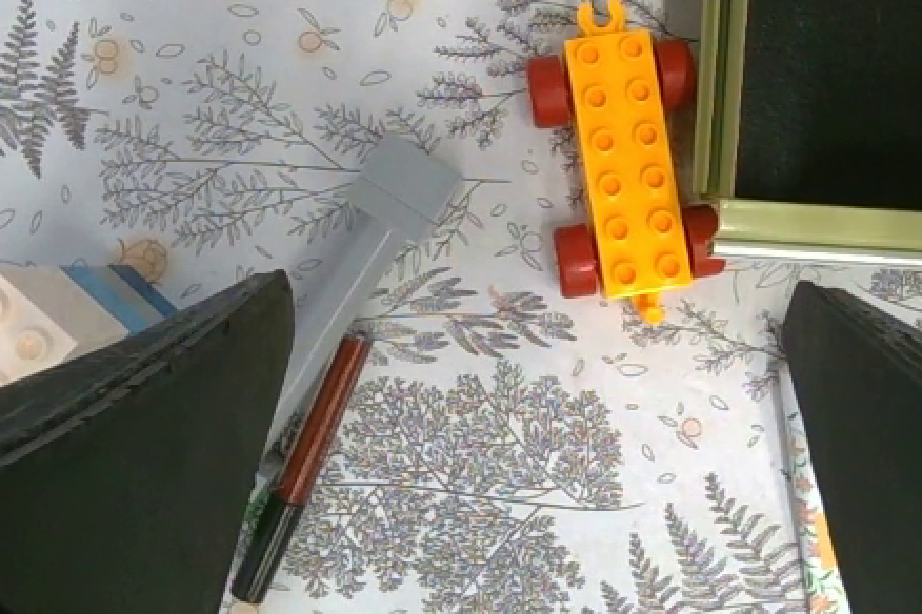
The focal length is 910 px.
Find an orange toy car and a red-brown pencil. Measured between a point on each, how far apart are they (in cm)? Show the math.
Orange toy car: at (624, 165), depth: about 32.6 cm
Red-brown pencil: at (304, 459), depth: about 33.0 cm
Difference in the image plane: about 15.8 cm
Depth difference = 33.0 - 32.6 = 0.4 cm
Straight-line distance = sqrt(difference in the image plane^2 + depth difference^2) = sqrt(15.8^2 + 0.4^2) = 15.8 cm
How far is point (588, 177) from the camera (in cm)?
32.7
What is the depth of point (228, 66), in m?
0.350
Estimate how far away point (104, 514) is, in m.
0.088
